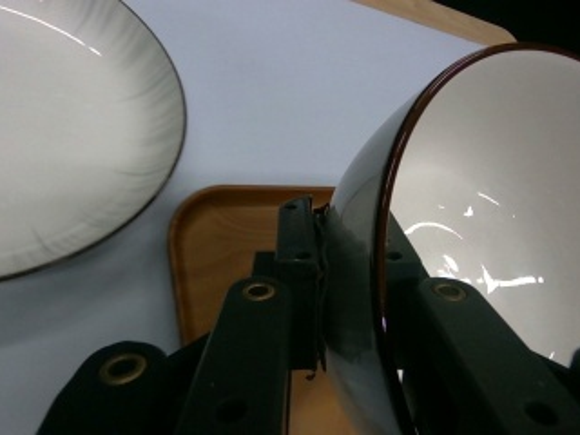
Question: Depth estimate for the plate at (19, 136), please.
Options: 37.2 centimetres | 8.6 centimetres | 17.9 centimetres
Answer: 17.9 centimetres

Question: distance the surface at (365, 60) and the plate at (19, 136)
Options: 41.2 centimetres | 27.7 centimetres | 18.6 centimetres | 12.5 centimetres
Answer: 27.7 centimetres

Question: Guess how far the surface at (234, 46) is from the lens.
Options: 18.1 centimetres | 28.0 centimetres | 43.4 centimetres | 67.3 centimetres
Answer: 28.0 centimetres

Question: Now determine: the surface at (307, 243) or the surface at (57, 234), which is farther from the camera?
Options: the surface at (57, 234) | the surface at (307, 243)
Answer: the surface at (57, 234)

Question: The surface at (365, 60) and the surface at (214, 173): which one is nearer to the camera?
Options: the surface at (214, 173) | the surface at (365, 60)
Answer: the surface at (214, 173)

